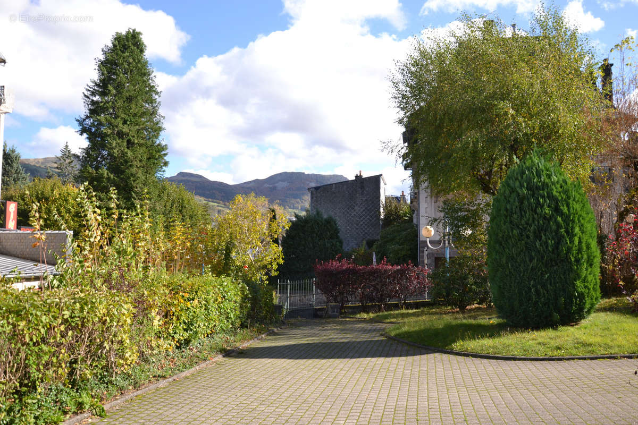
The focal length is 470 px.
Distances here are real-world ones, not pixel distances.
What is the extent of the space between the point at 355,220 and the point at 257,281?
30.2m

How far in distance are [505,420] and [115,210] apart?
7963mm

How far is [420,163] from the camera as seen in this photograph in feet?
61.0

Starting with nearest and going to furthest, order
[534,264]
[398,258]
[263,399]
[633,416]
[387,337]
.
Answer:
[633,416] → [263,399] → [534,264] → [387,337] → [398,258]

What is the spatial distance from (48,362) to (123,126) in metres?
30.6

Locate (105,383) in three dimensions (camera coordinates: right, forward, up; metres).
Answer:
(-3.29, 7.28, -2.63)

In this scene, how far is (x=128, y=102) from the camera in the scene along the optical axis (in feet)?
115

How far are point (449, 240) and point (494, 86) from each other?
26.6 ft

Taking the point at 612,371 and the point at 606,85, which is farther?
the point at 606,85

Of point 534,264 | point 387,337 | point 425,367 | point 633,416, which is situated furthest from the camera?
point 387,337

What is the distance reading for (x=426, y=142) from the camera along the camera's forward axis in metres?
17.9

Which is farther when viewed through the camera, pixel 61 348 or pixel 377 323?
pixel 377 323

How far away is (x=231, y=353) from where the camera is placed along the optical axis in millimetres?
11625

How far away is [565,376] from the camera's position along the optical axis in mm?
7961

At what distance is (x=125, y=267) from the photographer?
27.8 feet

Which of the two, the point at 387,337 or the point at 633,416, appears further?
the point at 387,337

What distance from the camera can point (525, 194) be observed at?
38.7ft

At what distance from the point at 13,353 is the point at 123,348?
7.22 feet

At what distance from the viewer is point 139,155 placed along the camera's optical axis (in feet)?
111

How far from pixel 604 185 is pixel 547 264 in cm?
892

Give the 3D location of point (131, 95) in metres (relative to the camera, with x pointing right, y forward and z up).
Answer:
(-13.87, 34.88, 8.65)

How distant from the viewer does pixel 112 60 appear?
34844mm

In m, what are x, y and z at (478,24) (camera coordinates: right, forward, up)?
(5.91, 17.47, 6.95)
